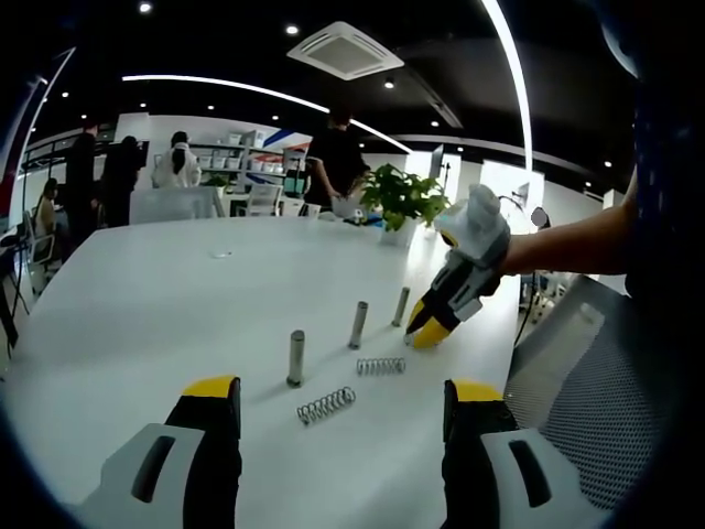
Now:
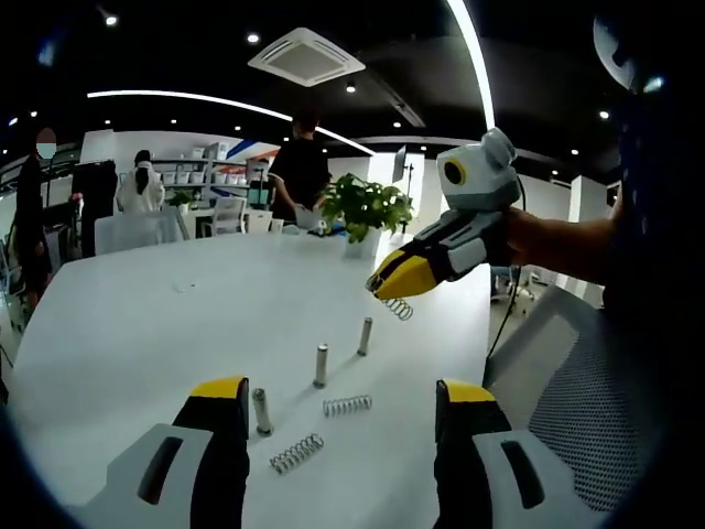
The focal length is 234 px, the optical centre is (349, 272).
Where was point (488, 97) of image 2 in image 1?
[525, 102]
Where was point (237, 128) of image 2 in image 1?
[274, 117]
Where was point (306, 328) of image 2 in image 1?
[342, 298]
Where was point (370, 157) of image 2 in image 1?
[407, 154]
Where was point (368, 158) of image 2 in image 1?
[404, 155]
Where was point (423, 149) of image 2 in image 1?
[460, 150]
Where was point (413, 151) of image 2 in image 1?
[450, 152]
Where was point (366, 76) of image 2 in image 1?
[404, 73]
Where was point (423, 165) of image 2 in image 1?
[459, 166]
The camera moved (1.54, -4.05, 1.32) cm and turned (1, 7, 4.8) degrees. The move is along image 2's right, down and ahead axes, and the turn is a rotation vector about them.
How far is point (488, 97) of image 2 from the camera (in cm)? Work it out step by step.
Same point in image 1: (525, 102)
Lens distortion: too large to triangulate
Depth: about 177.1 cm
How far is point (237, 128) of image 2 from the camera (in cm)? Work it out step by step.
Same point in image 1: (274, 117)
Lens distortion: too large to triangulate
Depth: about 373.2 cm
